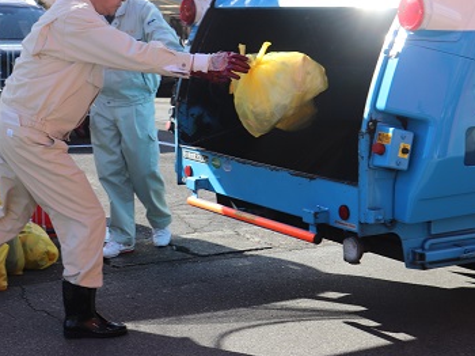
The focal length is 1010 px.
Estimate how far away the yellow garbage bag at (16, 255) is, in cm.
594.7
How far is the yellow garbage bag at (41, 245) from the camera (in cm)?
609.4
